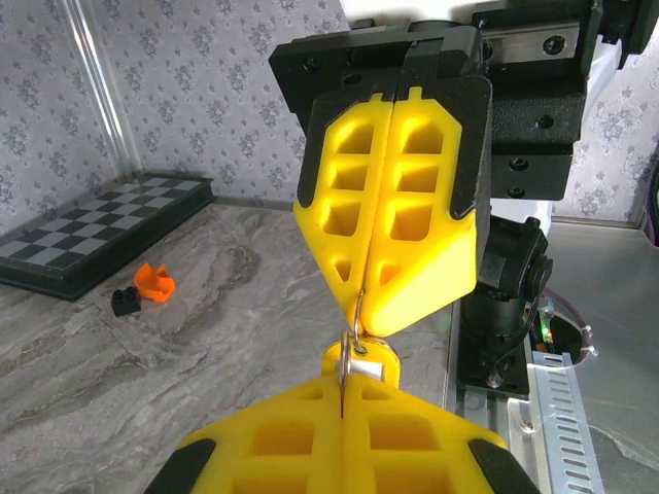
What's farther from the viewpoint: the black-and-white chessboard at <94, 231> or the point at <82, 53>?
Farther: the point at <82, 53>
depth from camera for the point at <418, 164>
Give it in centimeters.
It's about 10.6 cm away.
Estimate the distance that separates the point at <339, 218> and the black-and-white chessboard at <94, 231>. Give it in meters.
They're about 0.662 m apart.
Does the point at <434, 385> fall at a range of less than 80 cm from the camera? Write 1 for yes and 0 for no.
1
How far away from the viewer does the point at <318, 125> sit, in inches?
Close to 4.7 in.
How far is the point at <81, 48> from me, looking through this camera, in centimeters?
Depth: 76.7 cm.
